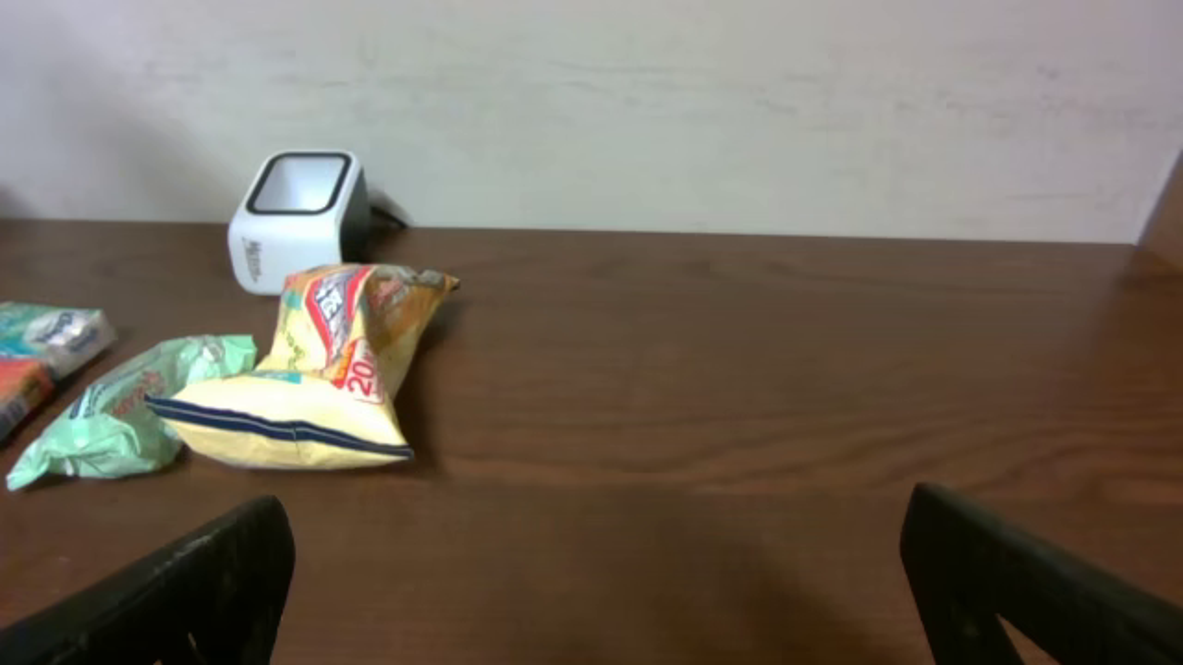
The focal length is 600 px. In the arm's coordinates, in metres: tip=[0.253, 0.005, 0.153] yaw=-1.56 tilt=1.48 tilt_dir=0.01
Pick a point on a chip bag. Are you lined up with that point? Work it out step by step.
Chip bag: pixel (298, 414)
Where the gripper would land if lowered vertically: below the picture
Error right in the picture ~ -0.140 m
Error up in the picture ~ 0.164 m
Picture right, in the arm's axes = (cos(yaw), sin(yaw)) = (cos(-1.56), sin(-1.56)) = (0.011, -1.000)
Picture up, in the arm's axes = (-sin(yaw), cos(yaw)) = (1.000, 0.011)
Move = error right * picture right + error up * picture up = -0.140 * (0.011, -1.000) + 0.164 * (1.000, 0.011) = (0.162, 0.142) m
Goal = tip + move = (0.253, 0.005) + (0.162, 0.142) = (0.415, 0.147) m
Length of the move = sqrt(0.162**2 + 0.142**2) = 0.215 m
Lined up (within 0.02 m)? 0.215 >= 0.02, so no
